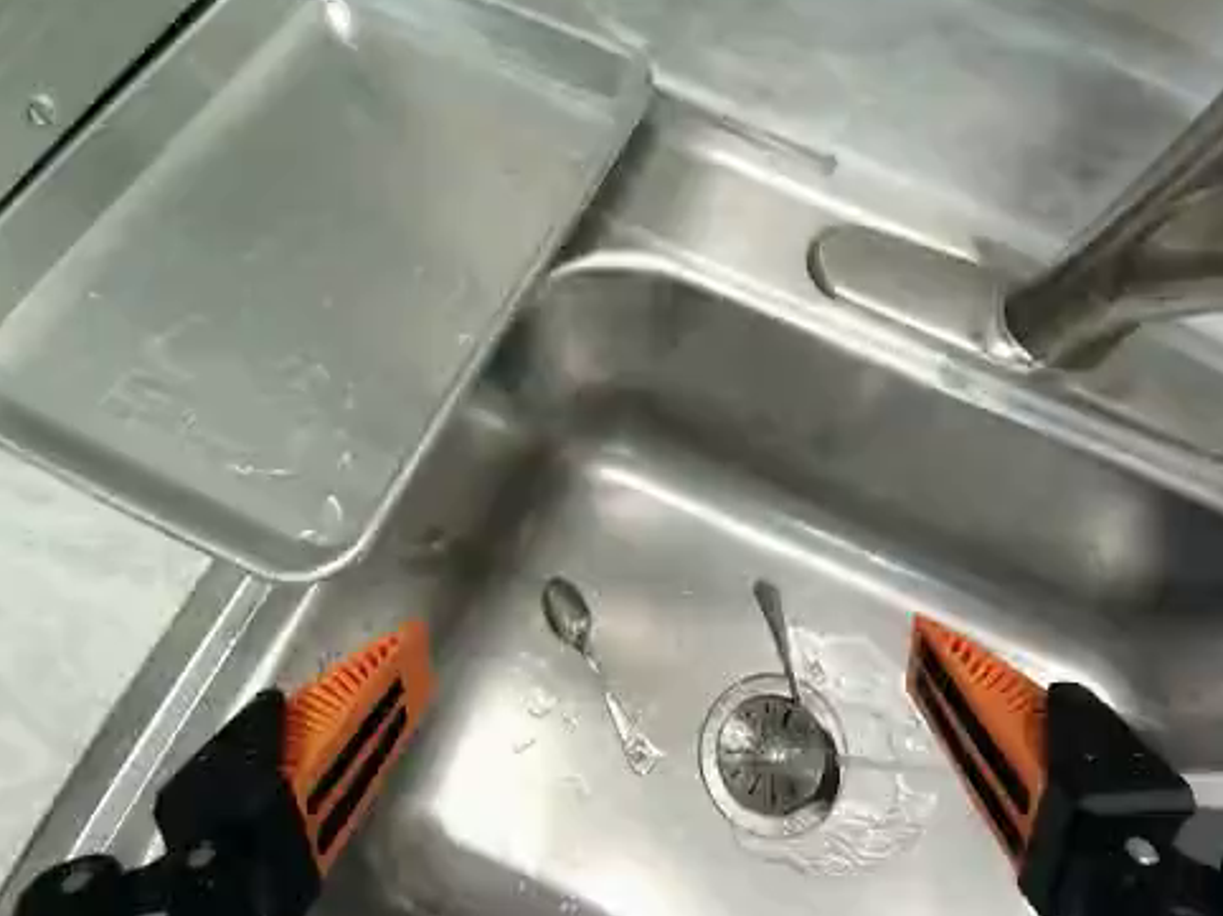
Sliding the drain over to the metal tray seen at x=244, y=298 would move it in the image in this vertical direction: up.
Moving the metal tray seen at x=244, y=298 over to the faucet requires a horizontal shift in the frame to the right.
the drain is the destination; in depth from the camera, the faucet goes farther
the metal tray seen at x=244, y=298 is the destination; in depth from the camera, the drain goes closer
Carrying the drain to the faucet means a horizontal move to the right in the frame.
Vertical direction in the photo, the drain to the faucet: up.
